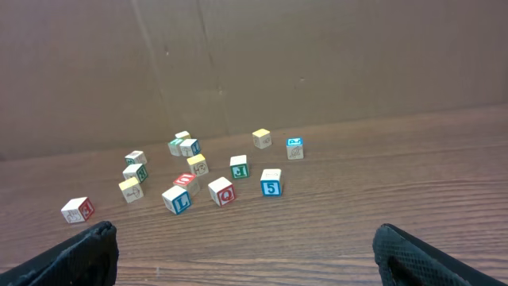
> Camera's view: is rightward or leftward the way to push the acorn-marked cube at [78, 210] so it ends up touching the yellow-faced cube at [198, 166]?
rightward
> After a 180-degree roll of the camera about its lens axis, is the blue-marked cube at [272, 183] pictured to the left or right of the acorn-marked cube at [78, 210]?
left
> If the gripper moves right in the camera's view, relative to the yellow-faced cube at [198, 166] is it heading toward it or away from it?
away from it
